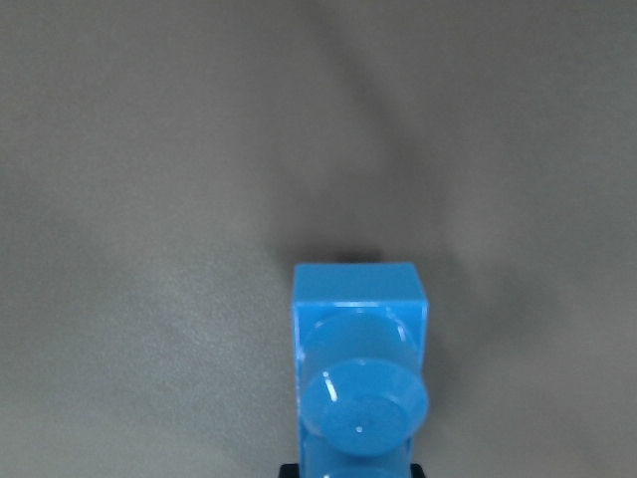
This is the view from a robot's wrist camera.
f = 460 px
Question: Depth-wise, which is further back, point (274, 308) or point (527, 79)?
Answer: point (274, 308)

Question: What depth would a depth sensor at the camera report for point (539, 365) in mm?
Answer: 152

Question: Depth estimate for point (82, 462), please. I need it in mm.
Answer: 181

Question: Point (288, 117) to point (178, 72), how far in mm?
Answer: 28

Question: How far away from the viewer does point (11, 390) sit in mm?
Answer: 164

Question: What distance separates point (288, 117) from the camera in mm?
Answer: 117

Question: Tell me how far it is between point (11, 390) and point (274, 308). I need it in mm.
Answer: 103

